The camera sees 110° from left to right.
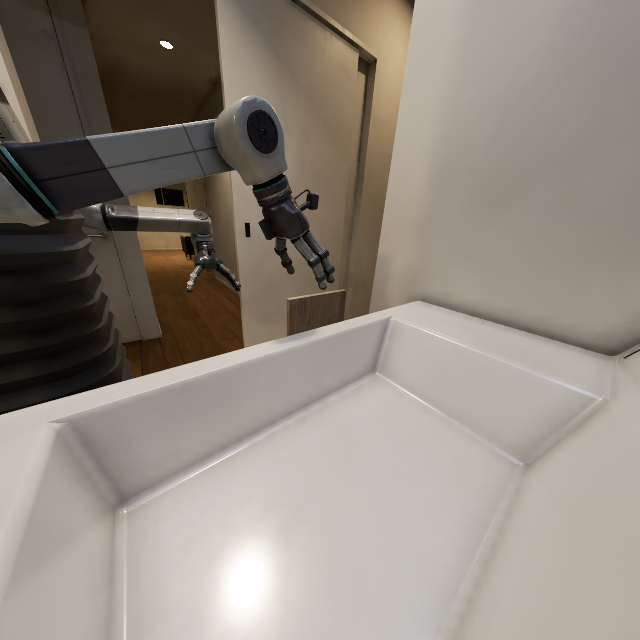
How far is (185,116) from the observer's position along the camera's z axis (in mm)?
3351

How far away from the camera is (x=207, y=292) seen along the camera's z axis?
3.332 metres

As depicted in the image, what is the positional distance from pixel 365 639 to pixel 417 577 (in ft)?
0.186

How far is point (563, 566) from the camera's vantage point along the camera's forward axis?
0.448 feet

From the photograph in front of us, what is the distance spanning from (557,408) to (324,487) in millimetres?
299

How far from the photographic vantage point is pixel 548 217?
377mm

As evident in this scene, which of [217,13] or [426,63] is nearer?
[426,63]

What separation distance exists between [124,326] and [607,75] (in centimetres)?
253.5

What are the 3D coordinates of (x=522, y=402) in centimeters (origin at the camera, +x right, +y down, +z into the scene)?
(26.8, 10.9, 29.7)

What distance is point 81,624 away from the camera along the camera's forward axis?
0.440 ft

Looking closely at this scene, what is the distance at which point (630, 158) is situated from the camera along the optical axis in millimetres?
306

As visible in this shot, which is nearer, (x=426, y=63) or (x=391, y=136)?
(x=426, y=63)

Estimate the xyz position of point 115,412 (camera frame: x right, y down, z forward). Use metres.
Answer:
(-0.194, 0.088, 0.213)

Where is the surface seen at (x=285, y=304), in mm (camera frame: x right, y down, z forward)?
(-239, -107, 1552)

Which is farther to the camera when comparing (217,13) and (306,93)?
(306,93)

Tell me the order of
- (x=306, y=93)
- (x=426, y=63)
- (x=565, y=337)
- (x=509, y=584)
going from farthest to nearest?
1. (x=306, y=93)
2. (x=426, y=63)
3. (x=565, y=337)
4. (x=509, y=584)

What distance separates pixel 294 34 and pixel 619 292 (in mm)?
1613

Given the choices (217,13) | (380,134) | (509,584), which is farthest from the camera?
(380,134)

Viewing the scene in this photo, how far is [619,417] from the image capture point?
217 millimetres

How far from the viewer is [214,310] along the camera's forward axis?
2.681m

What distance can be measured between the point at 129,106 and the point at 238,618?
16.730 ft

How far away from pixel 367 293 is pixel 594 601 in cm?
199.9

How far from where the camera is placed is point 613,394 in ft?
0.851
